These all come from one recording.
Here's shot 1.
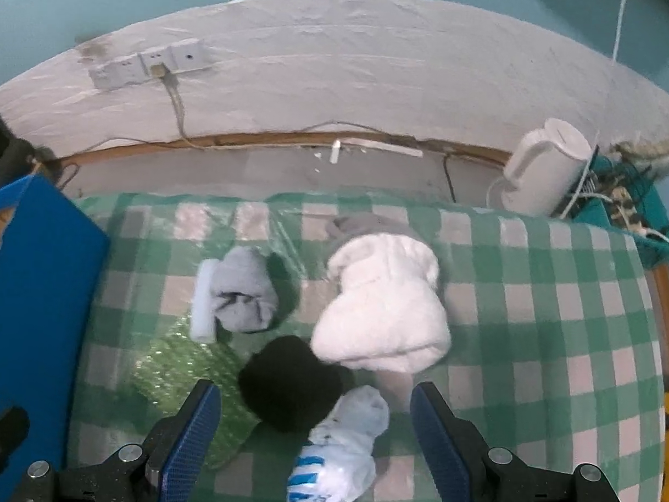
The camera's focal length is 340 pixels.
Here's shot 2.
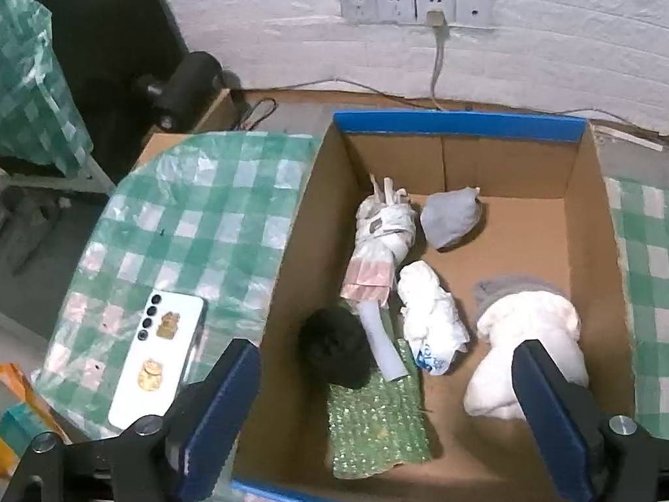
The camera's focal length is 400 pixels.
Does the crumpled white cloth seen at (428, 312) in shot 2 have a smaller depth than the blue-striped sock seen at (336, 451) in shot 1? no
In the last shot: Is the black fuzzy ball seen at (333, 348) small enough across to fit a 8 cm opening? yes
